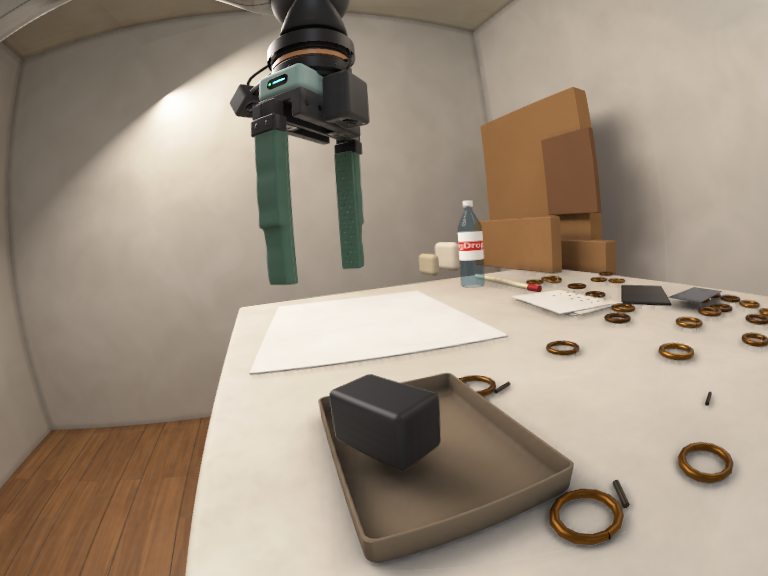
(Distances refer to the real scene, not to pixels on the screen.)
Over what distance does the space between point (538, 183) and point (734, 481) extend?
1.584 m

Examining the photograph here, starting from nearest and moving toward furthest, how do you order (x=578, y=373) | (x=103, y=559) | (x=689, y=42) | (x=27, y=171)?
(x=578, y=373) < (x=103, y=559) < (x=689, y=42) < (x=27, y=171)

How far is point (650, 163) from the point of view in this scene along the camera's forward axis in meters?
1.187

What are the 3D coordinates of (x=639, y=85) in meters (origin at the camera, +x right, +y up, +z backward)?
(1.124, 0.891, -1.121)

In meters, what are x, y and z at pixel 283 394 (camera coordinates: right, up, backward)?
(-0.133, -0.141, -0.448)

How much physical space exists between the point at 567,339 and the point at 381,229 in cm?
160.1

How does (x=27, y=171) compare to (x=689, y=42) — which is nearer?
(x=689, y=42)

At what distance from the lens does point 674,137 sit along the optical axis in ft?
3.413

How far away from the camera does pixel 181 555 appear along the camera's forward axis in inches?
32.15

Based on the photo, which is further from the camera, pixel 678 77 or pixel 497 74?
pixel 497 74

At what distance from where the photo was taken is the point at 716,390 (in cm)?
28.3

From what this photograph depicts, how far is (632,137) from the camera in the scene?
124.2 centimetres

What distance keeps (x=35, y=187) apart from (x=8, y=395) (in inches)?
46.43

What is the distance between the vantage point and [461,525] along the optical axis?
0.188 metres

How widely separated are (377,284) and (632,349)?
5.543 ft

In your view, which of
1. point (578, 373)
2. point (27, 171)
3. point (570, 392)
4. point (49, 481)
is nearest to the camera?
point (570, 392)

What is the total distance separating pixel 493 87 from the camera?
81.71 inches

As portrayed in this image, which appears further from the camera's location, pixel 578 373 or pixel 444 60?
pixel 444 60

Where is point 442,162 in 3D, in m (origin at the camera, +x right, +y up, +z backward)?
(0.367, 0.787, -2.140)

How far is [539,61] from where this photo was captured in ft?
5.379

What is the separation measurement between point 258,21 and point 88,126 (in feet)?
3.829

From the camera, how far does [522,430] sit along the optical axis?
0.277m

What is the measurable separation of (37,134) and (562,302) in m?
2.671
